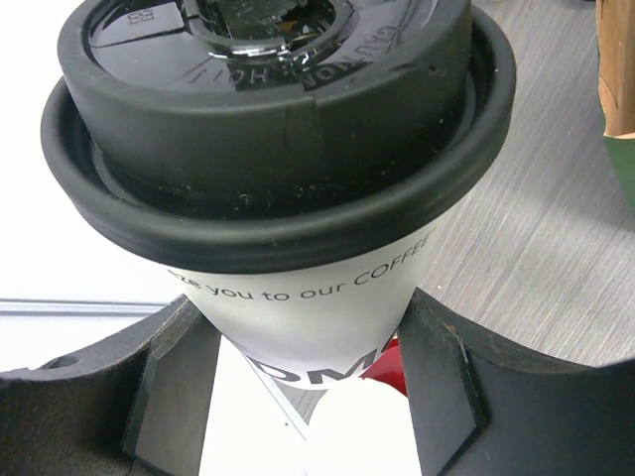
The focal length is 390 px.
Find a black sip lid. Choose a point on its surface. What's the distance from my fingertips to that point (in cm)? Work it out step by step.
Where the fingertips would meet: at (309, 287), depth ~ 14.9 cm
Black sip lid: at (225, 136), depth ~ 4.7 cm
Forward = object depth - fingertip depth = 4.7 - 14.9 = -10.2 cm
Right of the fingertips ~ -0.8 cm
Down from the fingertips ~ -3.1 cm
Straight-line distance = sqrt(forward**2 + right**2 + down**2) = sqrt((-10.2)**2 + (-0.8)**2 + (-3.1)**2) = 10.7 cm
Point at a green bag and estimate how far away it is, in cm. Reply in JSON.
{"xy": [620, 133], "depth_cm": 17.1}
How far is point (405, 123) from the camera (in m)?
0.05
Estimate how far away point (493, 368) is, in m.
0.07
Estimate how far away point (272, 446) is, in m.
0.61
